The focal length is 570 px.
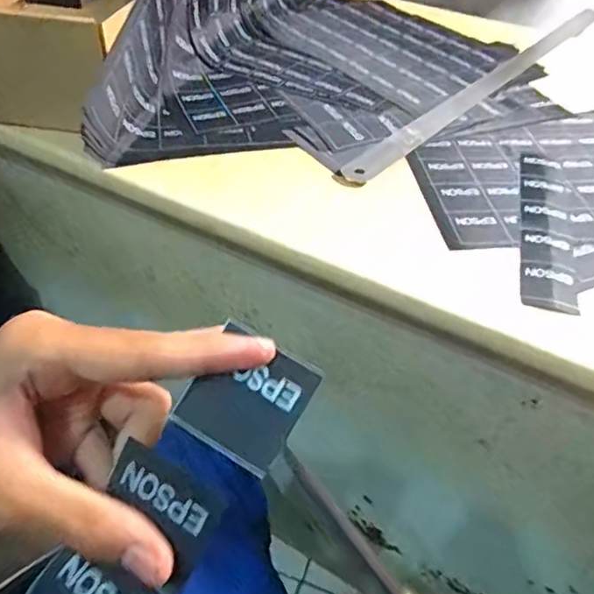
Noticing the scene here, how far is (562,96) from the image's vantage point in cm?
65.2

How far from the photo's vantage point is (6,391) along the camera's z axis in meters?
0.19

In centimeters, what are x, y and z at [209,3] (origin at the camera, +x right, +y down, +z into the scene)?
(-9.8, -32.9, 64.0)

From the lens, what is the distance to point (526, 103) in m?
0.61

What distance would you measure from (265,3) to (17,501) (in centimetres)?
72.3

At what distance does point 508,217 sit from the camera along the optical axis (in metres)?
0.46

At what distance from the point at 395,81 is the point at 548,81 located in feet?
0.63

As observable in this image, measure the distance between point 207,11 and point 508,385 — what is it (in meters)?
0.51

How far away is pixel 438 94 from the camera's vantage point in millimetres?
603

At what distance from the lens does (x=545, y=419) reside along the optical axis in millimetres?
420

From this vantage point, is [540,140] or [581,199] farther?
[540,140]

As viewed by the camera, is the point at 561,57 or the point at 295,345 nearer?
the point at 295,345

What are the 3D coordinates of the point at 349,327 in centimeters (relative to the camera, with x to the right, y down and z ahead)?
(4.3, 2.5, 47.7)

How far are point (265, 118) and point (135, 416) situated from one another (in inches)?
15.77

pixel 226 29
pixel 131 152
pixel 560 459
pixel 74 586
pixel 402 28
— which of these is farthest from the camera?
pixel 402 28

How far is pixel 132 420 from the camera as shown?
8.46 inches

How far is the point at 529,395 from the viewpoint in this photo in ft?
1.35

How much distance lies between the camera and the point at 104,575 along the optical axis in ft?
0.61

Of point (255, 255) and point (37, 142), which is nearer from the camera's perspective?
point (255, 255)

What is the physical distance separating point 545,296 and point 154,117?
0.37 metres

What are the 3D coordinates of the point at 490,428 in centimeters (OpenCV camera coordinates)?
(15.5, 10.6, 46.0)

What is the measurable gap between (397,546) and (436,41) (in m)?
0.62

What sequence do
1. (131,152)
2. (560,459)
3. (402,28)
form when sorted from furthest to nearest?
1. (402,28)
2. (131,152)
3. (560,459)
